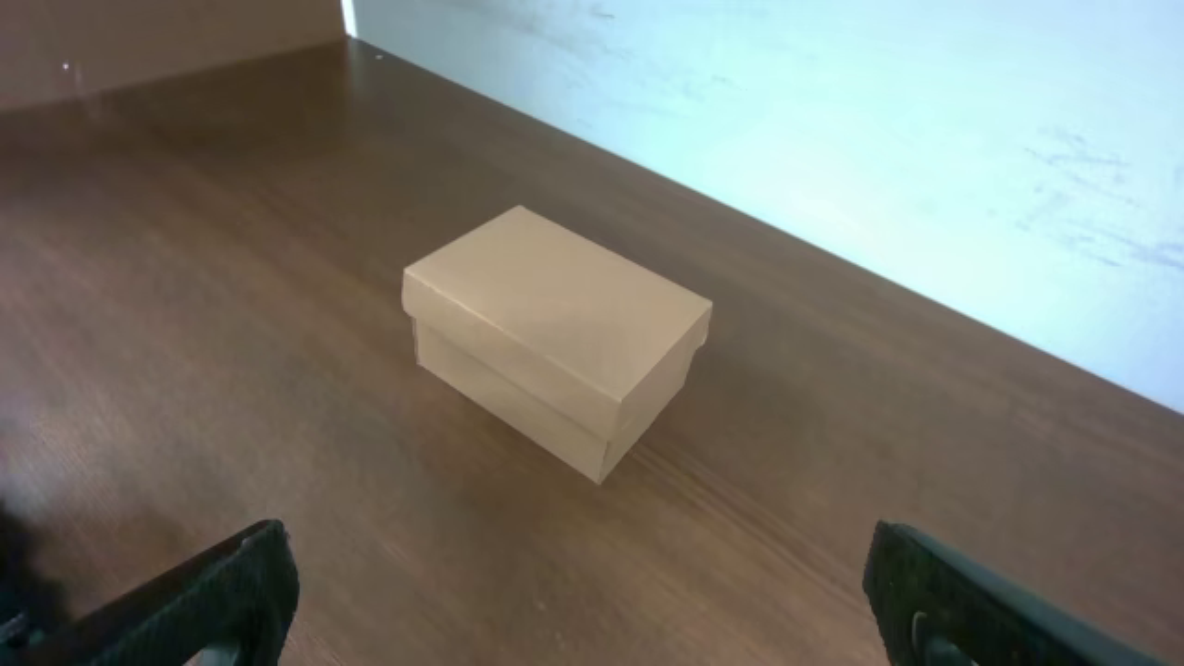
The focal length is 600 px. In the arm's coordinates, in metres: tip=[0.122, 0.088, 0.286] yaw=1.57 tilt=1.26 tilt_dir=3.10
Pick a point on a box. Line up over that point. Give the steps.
Box: at (561, 333)
Spot straight below the gripper: below the picture
Error right in the picture ≈ 0.006 m
Error up in the picture ≈ 0.262 m
Picture right, in the arm's axes = (cos(yaw), sin(yaw)) = (cos(1.57), sin(1.57)) = (0.001, 1.000)
Picture up, in the arm's axes = (-sin(yaw), cos(yaw)) = (-1.000, 0.001)
Move = error right × picture right + error up × picture up = 0.006 × (0.001, 1.000) + 0.262 × (-1.000, 0.001) = (-0.262, 0.006) m
Goal = tip + move = (0.122, 0.088) + (-0.262, 0.006) = (-0.140, 0.094) m
Distance to move = √((-0.262)² + 0.006²) = 0.262 m
Lined up to begin with (within 0.02 m)? 0.262 ≥ 0.02, so no
